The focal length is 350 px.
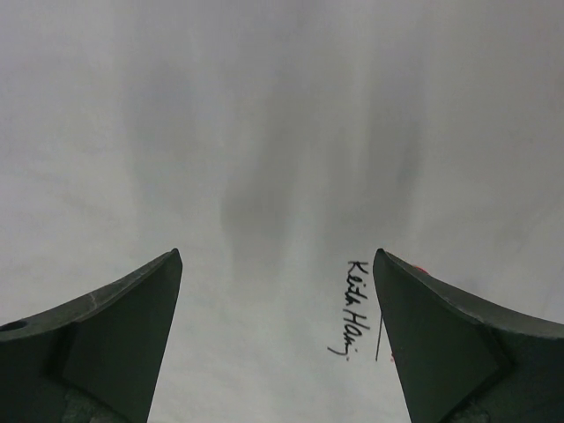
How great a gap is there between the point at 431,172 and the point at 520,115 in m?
0.047

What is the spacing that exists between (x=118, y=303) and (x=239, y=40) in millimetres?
129

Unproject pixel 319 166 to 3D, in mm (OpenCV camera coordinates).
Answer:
(20, -23, 175)

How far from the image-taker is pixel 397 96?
163 millimetres

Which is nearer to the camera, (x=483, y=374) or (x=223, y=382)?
(x=483, y=374)

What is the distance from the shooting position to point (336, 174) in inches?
6.88

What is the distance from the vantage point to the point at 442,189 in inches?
6.78

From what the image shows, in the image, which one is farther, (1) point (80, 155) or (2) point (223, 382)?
(2) point (223, 382)

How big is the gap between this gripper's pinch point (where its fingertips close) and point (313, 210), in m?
0.043

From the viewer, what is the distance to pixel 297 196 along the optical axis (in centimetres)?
17.9

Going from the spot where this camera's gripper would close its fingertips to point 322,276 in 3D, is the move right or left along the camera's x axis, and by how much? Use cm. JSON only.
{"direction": "right", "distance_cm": 2.5}

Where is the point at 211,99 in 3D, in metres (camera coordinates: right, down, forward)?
(-0.034, -0.056, 0.170)

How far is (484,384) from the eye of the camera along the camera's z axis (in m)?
0.070

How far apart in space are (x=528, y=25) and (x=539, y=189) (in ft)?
0.247

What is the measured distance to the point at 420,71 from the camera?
0.522 ft

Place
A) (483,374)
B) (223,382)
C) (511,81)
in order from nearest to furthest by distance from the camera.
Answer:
(483,374) → (511,81) → (223,382)

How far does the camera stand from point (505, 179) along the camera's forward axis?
0.552 feet

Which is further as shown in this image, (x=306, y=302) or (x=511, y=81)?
(x=306, y=302)

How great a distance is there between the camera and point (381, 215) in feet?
0.585

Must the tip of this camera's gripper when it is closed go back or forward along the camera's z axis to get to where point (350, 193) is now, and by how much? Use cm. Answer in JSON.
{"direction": "forward", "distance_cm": 2.8}

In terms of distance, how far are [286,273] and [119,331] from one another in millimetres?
109

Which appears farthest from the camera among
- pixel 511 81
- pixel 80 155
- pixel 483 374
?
pixel 80 155

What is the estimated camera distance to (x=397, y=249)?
18.0 centimetres

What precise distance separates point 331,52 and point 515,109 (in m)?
0.090

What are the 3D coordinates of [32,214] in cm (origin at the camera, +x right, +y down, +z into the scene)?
(-14.2, 0.1, 19.5)

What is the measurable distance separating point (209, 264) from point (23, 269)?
116 mm

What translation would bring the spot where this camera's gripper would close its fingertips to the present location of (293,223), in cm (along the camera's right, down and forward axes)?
(0.9, -1.5, 3.4)
